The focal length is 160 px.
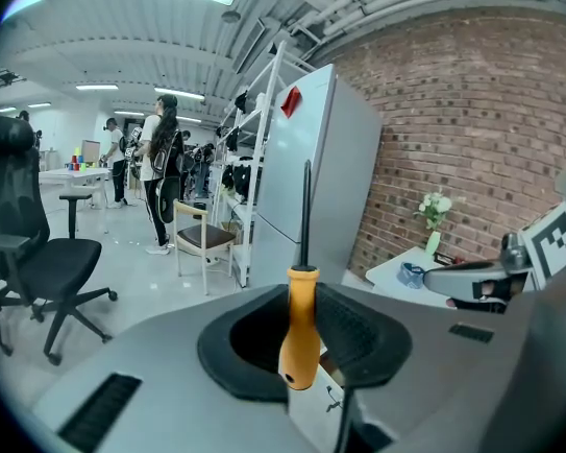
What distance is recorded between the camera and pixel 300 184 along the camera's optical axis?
0.68 m

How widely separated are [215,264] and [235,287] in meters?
0.38

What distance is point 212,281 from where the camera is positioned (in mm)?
1299

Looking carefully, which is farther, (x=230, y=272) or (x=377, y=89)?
(x=230, y=272)

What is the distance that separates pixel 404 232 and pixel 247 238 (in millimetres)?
1075

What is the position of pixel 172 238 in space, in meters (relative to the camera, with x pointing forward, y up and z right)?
(1.796, -0.169, -1.377)

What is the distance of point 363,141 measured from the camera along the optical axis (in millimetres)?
737

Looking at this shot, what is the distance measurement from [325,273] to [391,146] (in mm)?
952

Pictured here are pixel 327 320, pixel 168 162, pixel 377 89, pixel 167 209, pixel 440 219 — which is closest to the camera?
pixel 327 320

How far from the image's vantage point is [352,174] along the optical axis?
0.79 m

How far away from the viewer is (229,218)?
1.67 metres

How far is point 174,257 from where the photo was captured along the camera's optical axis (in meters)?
1.48

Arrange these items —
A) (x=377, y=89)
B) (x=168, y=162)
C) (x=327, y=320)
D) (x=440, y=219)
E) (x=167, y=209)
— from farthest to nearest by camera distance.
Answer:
(x=167, y=209), (x=168, y=162), (x=377, y=89), (x=440, y=219), (x=327, y=320)

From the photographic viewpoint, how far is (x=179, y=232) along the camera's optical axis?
3.791ft

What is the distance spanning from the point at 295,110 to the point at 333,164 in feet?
1.18

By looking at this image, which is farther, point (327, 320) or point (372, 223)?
point (372, 223)

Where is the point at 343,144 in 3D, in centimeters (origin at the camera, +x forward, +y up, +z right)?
(66.9, 40.0, 29.0)

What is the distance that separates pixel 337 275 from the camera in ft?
3.49

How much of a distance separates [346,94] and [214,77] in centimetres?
353.1

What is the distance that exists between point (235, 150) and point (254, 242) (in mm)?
1089

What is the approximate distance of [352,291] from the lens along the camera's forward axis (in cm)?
9.5

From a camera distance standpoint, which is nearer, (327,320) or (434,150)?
(327,320)

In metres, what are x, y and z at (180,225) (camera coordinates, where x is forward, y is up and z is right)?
(2.130, -0.015, -1.488)
